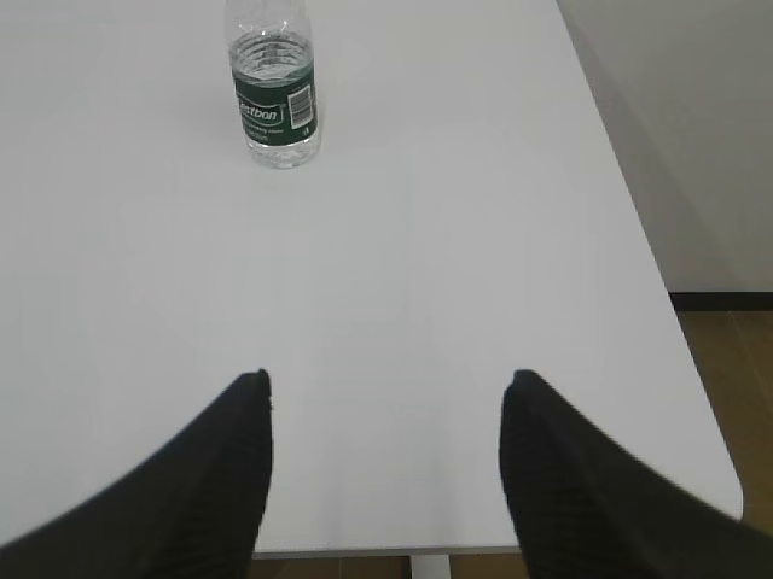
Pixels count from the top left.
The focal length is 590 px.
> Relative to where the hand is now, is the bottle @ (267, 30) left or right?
left
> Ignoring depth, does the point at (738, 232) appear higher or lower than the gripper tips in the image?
higher
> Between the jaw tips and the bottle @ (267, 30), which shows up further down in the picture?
the jaw tips
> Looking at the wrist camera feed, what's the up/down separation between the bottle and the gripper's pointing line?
0.05 m up
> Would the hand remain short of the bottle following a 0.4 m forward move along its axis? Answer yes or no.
no
